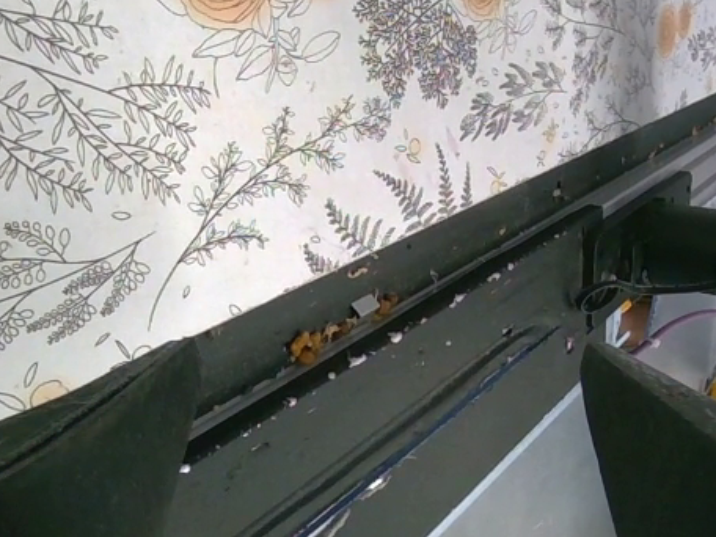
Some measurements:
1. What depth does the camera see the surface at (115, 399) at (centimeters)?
approximately 10.8 cm
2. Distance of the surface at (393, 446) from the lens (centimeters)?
approximately 31.7 cm
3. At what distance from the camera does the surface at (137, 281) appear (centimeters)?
approximately 20.6 cm
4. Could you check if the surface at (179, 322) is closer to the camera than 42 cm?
yes
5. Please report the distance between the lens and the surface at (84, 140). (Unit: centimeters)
approximately 18.7 cm
